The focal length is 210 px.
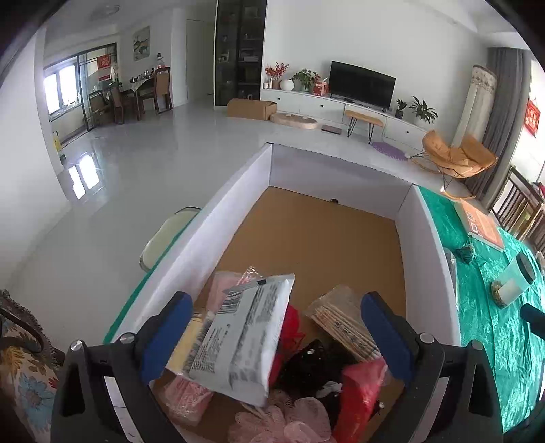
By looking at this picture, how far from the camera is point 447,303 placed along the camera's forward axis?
0.15 meters

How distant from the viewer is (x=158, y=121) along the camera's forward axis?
2563mm

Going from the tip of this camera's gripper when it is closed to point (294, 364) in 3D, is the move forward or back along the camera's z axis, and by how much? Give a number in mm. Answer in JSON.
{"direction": "forward", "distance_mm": 43}

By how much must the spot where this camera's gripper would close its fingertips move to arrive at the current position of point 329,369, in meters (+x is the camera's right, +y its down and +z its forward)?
(0.053, 0.097, 0.039)

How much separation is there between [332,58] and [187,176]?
2.37 metres

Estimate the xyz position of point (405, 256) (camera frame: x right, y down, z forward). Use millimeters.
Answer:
(212, 37, 294)

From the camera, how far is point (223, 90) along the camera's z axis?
8.546 ft

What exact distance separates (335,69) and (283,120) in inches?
40.46

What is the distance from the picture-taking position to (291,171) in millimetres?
393

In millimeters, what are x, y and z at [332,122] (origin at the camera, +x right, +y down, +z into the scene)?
(744, -1456, 2408)

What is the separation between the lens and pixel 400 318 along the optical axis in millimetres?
78

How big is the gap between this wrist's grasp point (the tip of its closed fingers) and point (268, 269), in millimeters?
148

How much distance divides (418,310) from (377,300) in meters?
0.18

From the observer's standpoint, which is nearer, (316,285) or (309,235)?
(316,285)

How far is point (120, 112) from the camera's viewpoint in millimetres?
2626

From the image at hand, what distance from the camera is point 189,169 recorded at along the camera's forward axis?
61.58 inches

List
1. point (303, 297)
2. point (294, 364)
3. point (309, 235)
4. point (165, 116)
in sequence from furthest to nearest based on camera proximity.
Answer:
1. point (165, 116)
2. point (309, 235)
3. point (303, 297)
4. point (294, 364)

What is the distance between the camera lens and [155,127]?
7.778ft

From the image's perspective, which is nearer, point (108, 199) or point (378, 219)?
point (378, 219)

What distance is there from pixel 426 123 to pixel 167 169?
10.115 feet

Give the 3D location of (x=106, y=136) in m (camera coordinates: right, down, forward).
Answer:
(-2.732, -1.582, 2.299)

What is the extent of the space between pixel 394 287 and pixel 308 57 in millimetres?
3021

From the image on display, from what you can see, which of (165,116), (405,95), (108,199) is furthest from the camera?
(165,116)

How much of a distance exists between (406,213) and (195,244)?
0.34m

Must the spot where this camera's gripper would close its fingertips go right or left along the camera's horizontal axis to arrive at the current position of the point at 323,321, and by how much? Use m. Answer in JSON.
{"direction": "right", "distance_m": 0.053}

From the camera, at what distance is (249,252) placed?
294 millimetres
